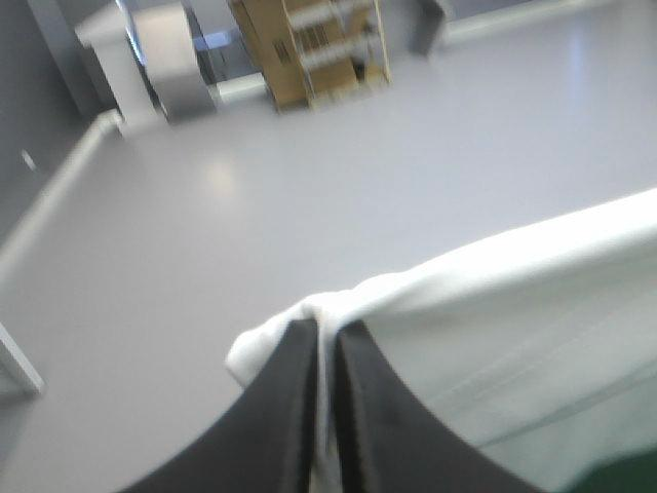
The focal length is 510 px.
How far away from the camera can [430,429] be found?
73mm

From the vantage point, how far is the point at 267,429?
0.241 ft

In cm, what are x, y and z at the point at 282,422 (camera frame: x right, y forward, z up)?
(-0.6, 7.5, -3.0)

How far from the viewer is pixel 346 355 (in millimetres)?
97

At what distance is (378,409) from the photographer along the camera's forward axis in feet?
0.260

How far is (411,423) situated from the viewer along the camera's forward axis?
0.246 ft

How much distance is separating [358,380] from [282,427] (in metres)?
0.018

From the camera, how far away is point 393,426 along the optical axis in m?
0.074

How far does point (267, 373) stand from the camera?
0.090 meters

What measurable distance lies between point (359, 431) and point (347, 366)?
0.80 inches

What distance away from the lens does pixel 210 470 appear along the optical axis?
0.062 metres

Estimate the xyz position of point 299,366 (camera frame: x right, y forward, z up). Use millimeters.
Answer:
(-5, 93, -26)

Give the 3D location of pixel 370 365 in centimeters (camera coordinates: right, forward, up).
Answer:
(0.8, 9.3, -2.6)

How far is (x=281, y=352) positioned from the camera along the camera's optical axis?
9.7 cm
